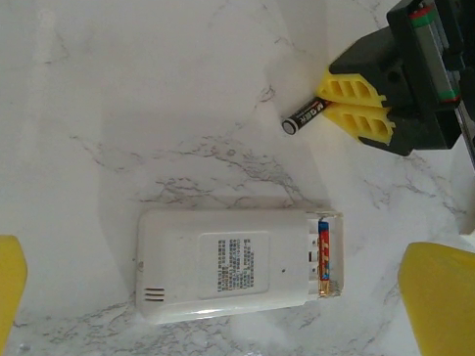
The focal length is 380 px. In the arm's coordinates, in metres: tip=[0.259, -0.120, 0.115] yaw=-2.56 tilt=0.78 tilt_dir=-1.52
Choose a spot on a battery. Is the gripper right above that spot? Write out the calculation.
Battery: at (303, 116)
Spot straight below the gripper: (117, 225)
Gap right in the image: about 0.109 m
Gap up in the image: about 0.064 m
Image right, in the arm's axes = (cos(yaw), sin(yaw)) = (cos(-2.56), sin(-2.56)) = (-0.836, -0.549)
Image up, in the arm's axes = (-sin(yaw), cos(yaw)) = (0.549, -0.836)
Move = gap right * image right + gap up * image up = 0.109 * (-0.836, -0.549) + 0.064 * (0.549, -0.836) = (-0.056, -0.113) m
Target = tip + move = (0.259, -0.120) + (-0.056, -0.113) = (0.203, -0.233) m
Distance to move = sqrt((-0.056)^2 + (-0.113)^2) = 0.126 m
Lined up (within 0.02 m)? 0.126 >= 0.02, so no
